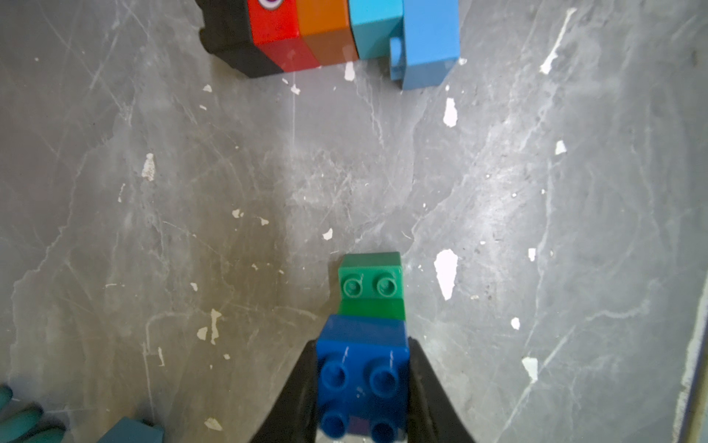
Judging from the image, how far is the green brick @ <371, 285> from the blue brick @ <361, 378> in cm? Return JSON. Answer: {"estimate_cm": 4.1}
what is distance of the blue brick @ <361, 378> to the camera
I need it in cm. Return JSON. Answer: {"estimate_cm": 8.0}
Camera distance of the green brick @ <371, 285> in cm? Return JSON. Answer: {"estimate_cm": 11.6}
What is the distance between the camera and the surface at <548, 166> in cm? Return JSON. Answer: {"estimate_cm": 12.0}
